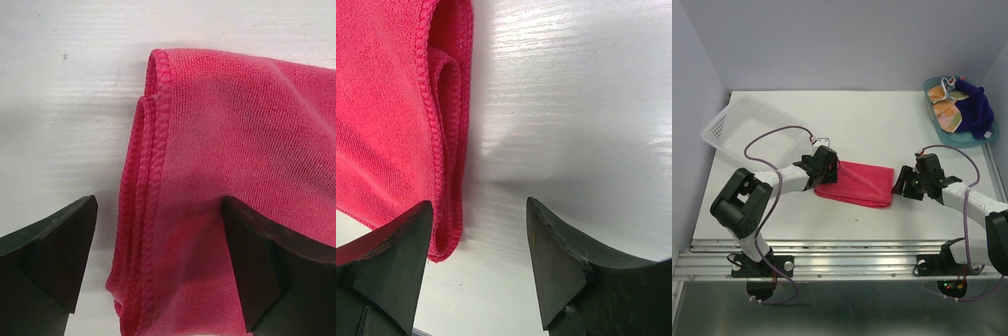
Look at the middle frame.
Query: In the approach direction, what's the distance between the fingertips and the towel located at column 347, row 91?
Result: 5.9 centimetres
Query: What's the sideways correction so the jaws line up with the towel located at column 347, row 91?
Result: 7.8 centimetres to the left
